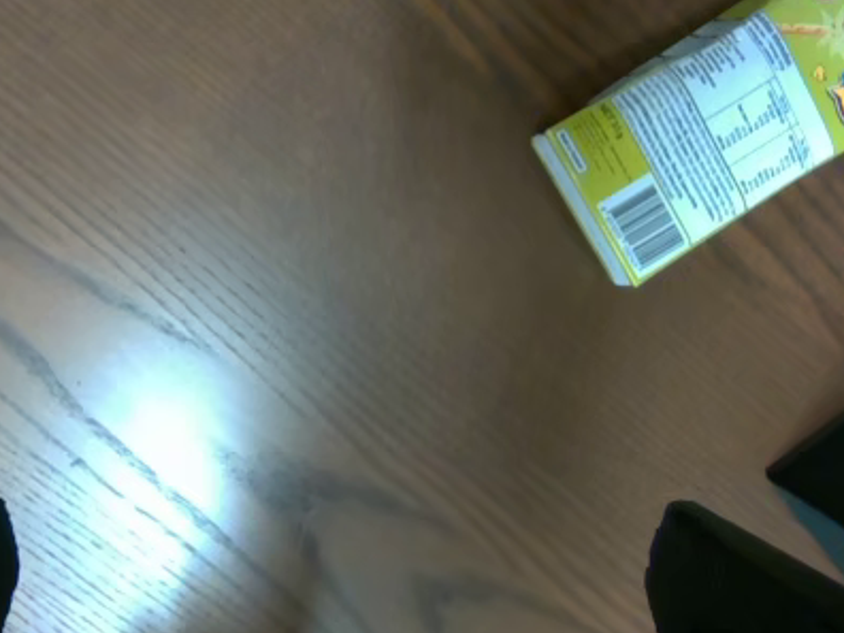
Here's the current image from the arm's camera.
Operator: Give the end-effector-frame move to the yellow packet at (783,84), all three parts. No need to be exact.
Robot: 191 millimetres right, 24 millimetres up and 226 millimetres forward
